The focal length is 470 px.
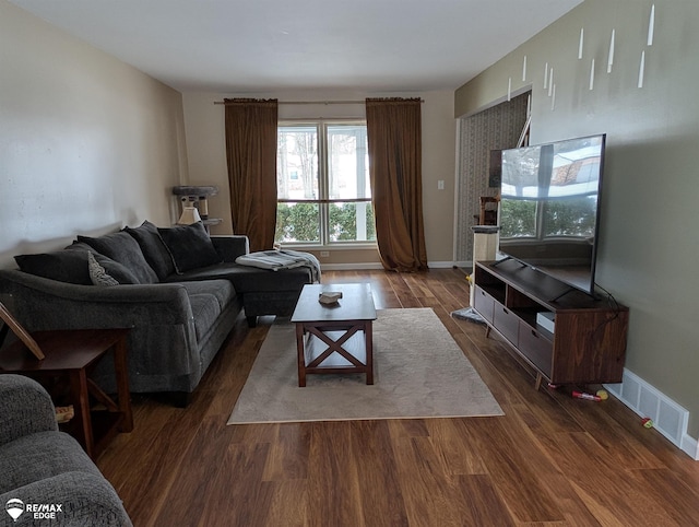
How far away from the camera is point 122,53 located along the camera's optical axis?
3990mm

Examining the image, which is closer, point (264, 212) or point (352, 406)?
point (352, 406)

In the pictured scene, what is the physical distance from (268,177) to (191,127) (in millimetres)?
1174

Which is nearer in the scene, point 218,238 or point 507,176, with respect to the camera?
point 507,176

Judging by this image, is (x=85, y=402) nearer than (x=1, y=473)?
No

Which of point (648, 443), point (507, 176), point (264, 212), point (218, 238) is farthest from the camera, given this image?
point (264, 212)

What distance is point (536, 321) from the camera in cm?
280

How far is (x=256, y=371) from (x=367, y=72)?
3.31 meters

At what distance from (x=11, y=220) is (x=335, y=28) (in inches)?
97.9

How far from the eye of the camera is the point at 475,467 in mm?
2070

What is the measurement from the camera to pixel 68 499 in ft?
3.31

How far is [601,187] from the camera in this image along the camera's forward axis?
239 cm

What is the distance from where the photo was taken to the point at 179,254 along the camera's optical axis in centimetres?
420

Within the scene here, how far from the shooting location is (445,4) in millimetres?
2949

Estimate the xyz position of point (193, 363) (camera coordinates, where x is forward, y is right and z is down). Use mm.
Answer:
(2609, -869, 558)

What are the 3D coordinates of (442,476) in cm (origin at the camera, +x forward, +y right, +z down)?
(202, 40, 92)

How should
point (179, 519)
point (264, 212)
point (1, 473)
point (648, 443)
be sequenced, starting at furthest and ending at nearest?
point (264, 212)
point (648, 443)
point (179, 519)
point (1, 473)

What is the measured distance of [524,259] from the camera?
330cm

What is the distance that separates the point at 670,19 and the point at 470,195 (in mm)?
4110

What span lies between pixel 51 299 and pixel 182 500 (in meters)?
1.34

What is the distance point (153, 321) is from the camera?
2.50 m

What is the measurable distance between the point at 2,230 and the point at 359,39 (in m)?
2.79

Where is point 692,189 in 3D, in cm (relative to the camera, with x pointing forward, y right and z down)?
(207, 152, -33)
